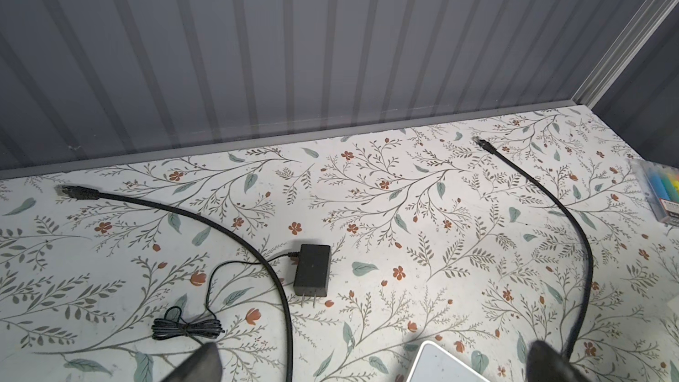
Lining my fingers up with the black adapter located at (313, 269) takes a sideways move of 2.4 inches left.
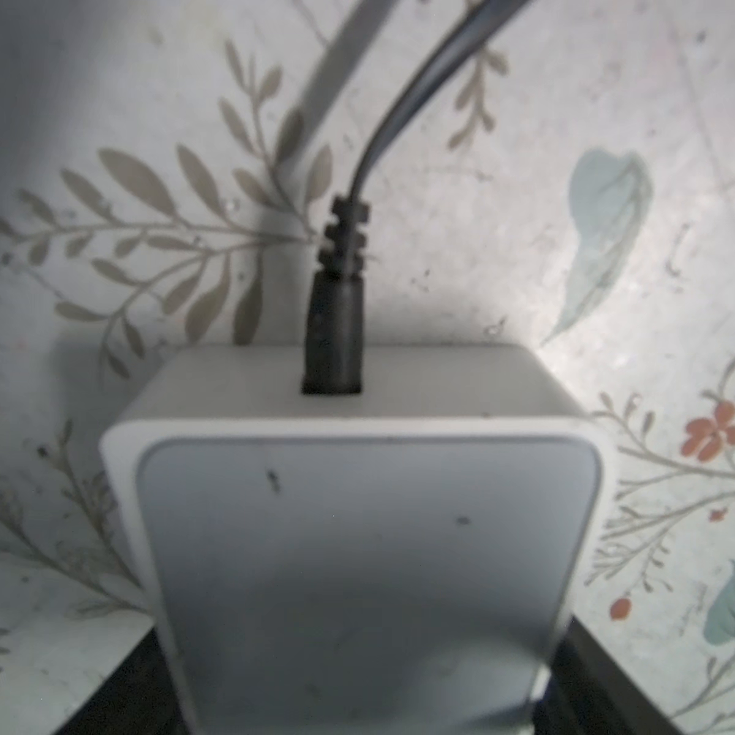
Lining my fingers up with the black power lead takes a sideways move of 0.4 inches right.
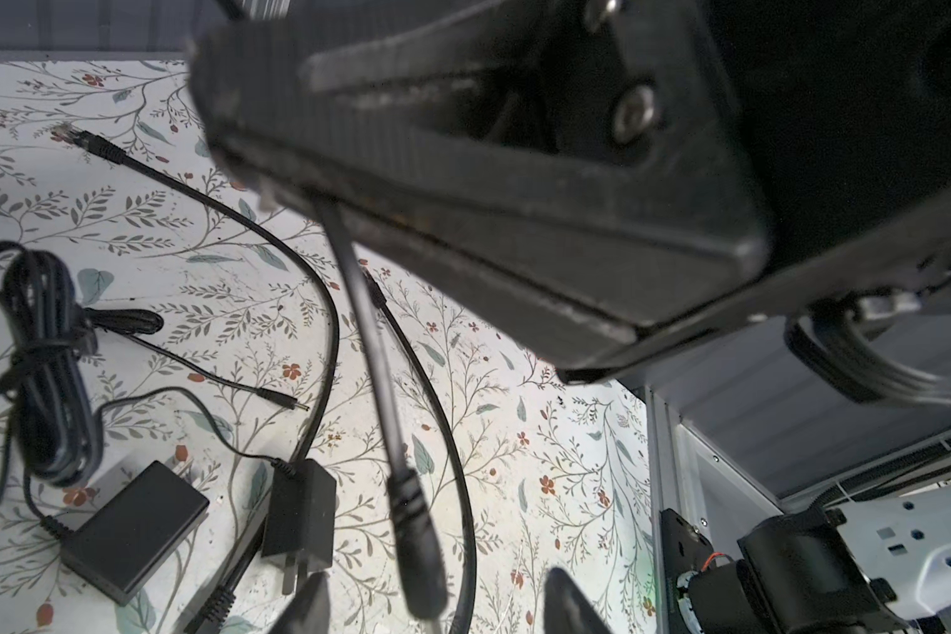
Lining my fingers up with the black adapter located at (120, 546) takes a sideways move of 5.4 inches left.
